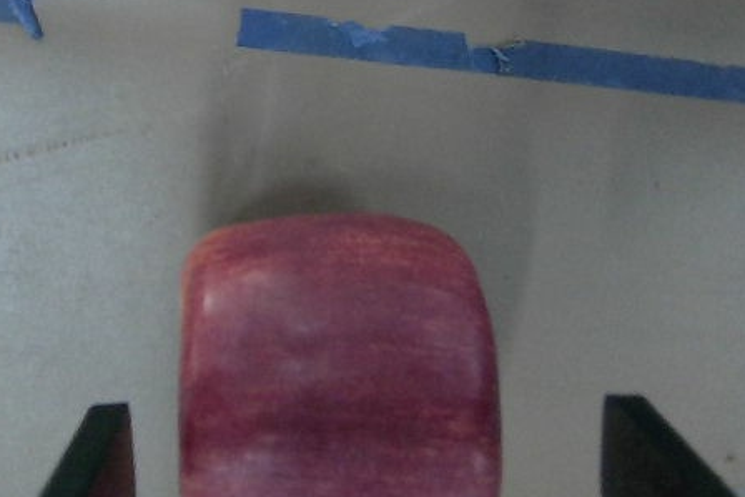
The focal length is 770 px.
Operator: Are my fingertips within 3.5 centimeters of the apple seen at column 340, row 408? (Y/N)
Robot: Y
